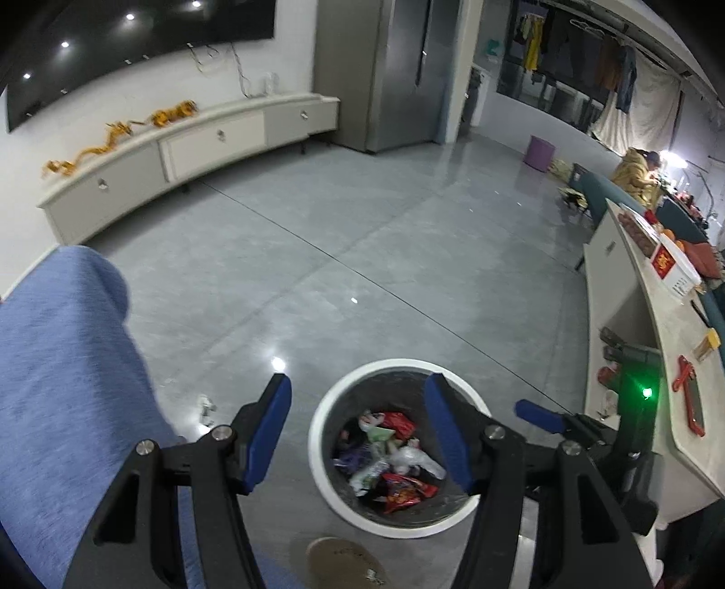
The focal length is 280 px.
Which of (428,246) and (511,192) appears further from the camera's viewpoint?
(511,192)

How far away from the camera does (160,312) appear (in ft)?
2.328

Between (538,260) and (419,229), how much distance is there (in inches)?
23.96

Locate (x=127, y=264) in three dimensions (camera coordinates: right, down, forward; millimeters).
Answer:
(-936, -166, 830)

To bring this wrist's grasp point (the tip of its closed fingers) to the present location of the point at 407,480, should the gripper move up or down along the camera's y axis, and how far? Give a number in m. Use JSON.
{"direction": "down", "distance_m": 0.247}

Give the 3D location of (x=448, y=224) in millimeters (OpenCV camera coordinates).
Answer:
(411, -372, 1186)

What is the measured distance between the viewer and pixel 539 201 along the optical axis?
166.7cm

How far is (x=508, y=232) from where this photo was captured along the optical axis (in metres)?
1.237

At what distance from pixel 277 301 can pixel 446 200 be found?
1064mm

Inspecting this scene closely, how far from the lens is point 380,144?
65.32 inches

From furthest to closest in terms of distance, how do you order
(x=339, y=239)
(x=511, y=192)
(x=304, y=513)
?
(x=511, y=192) → (x=339, y=239) → (x=304, y=513)

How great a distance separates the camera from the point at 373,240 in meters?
1.033

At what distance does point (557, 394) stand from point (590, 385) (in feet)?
0.491

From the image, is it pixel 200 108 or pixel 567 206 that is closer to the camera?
pixel 200 108

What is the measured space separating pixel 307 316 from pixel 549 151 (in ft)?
10.305

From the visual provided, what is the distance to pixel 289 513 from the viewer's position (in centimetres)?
43.1

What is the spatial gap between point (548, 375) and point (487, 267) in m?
0.486

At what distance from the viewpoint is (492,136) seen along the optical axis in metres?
2.916

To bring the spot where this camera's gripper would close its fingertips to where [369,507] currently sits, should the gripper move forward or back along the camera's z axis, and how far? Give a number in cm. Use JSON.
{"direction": "forward", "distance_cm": 24.1}

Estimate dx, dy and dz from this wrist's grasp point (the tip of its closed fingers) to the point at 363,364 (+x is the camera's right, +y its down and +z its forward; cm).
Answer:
(1.3, 11.1, 55.7)

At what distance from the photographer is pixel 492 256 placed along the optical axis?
1.063 meters

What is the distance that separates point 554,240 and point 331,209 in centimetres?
125.3

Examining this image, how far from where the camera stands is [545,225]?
55.11 inches

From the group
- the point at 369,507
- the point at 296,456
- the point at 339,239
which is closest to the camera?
the point at 369,507

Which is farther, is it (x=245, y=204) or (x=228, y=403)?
(x=245, y=204)

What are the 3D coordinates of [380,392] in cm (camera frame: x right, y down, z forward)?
(3.4, 13.5, 42.1)

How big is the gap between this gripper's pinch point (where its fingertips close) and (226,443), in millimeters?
71
